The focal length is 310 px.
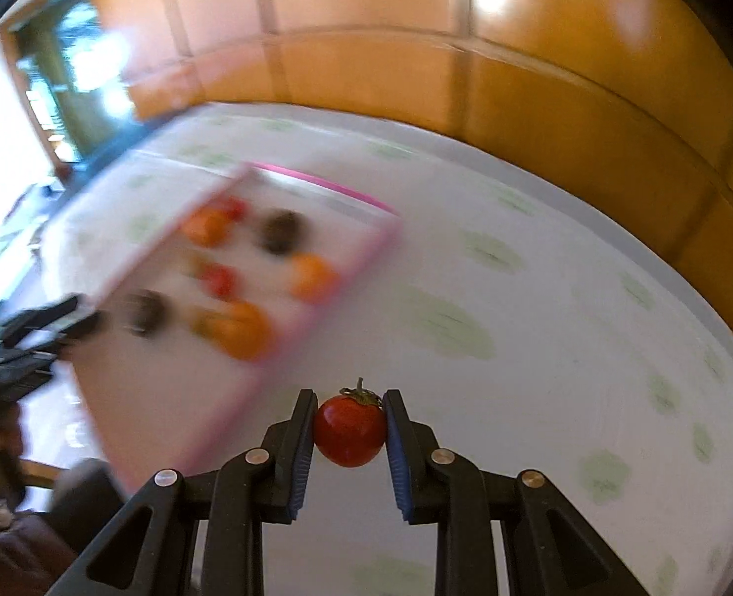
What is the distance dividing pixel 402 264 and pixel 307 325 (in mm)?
100

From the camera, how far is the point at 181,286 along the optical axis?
0.836ft

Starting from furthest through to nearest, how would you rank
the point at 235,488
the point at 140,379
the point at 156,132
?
the point at 156,132 → the point at 140,379 → the point at 235,488

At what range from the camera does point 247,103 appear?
561mm

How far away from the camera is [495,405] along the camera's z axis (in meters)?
0.199

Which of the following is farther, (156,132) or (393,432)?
(156,132)

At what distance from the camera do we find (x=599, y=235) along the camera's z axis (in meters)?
0.295

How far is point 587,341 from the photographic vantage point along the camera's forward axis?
22.3 centimetres

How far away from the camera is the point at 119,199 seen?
388 mm

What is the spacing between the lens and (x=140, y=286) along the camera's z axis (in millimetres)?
244

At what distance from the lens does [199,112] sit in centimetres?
58.5

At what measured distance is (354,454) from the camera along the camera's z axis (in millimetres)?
97

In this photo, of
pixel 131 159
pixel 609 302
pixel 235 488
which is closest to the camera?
pixel 235 488

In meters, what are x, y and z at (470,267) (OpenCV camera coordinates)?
(0.096, -0.028, 0.267)

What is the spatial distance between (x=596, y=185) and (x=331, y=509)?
19.38 inches

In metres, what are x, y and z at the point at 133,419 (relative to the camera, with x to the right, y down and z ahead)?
(-0.193, 0.099, 0.183)

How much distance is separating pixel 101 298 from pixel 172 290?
0.261 feet

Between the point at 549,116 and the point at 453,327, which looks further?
the point at 549,116

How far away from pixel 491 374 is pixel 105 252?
0.488 meters

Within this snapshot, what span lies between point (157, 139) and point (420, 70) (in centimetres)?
60.1

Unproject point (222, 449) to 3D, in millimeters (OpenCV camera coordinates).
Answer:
(-101, 106, 178)

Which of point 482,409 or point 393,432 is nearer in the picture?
point 393,432
